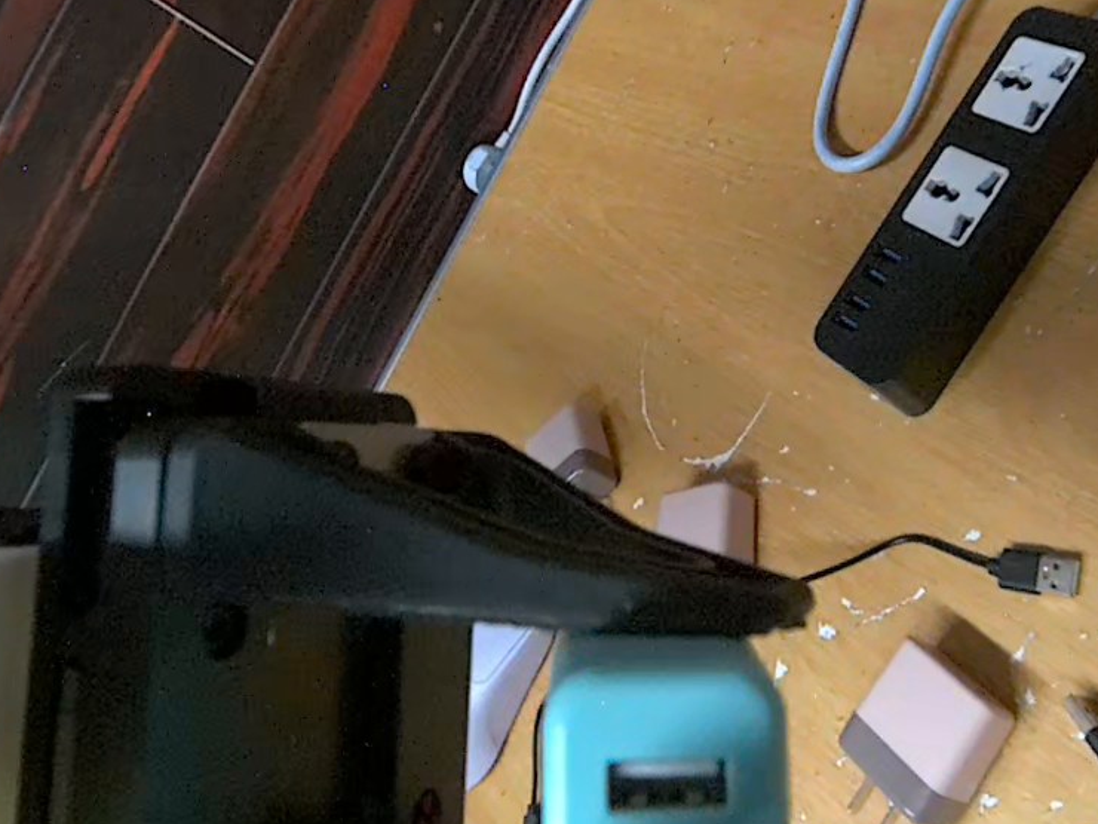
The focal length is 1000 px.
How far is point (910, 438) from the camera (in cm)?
40.6
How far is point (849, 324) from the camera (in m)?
0.41
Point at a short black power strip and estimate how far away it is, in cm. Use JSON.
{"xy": [1023, 141], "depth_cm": 38.5}
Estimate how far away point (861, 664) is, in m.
0.39
